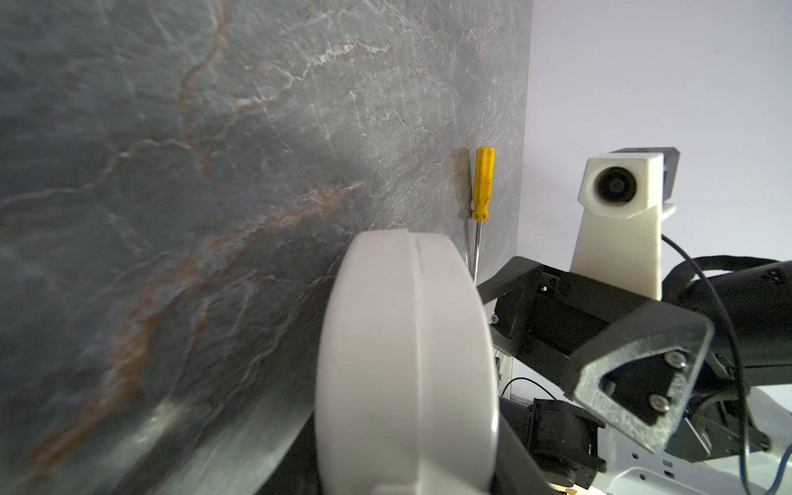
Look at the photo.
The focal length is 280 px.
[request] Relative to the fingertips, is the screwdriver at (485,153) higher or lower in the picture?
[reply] higher
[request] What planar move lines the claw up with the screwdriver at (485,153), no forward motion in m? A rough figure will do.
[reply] 0.08 right and 0.04 up
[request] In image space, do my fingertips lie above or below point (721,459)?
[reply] above
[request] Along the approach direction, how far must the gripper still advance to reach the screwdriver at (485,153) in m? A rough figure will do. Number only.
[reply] 0.21
